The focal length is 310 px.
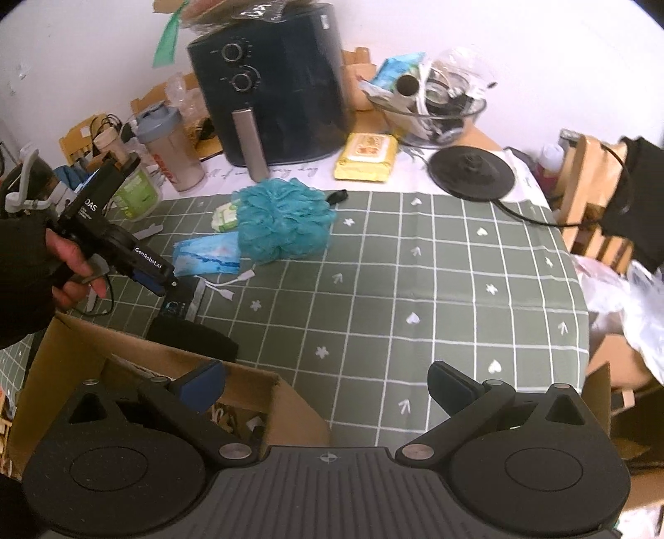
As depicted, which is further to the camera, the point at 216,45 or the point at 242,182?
the point at 242,182

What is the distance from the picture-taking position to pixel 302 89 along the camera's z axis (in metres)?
0.421

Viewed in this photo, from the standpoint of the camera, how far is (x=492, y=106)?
0.627 metres

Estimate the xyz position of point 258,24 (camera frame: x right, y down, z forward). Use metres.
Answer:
(-0.098, -0.378, 0.317)

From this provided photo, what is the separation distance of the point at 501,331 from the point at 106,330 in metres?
0.384

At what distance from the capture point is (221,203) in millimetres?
525

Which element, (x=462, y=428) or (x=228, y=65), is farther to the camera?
(x=228, y=65)

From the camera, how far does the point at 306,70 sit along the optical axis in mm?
400

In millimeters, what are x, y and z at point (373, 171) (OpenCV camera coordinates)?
(73, -185, 463)

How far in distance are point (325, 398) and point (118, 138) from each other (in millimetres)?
596

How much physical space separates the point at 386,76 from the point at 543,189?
1.657 ft

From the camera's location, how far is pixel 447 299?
34.8cm

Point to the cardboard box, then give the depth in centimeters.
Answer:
(83,353), 25.2 centimeters

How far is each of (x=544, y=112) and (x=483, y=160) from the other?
16.64 inches

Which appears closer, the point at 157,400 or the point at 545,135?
the point at 157,400

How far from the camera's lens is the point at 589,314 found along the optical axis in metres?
0.358

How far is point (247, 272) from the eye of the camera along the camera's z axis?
416mm

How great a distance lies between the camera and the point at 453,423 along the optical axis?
2.59 inches
